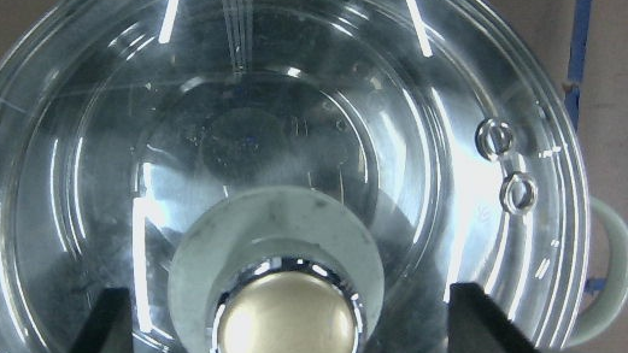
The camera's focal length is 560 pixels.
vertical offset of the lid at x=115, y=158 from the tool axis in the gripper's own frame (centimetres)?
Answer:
up by 2.3
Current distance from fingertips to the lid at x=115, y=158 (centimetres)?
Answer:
10.9
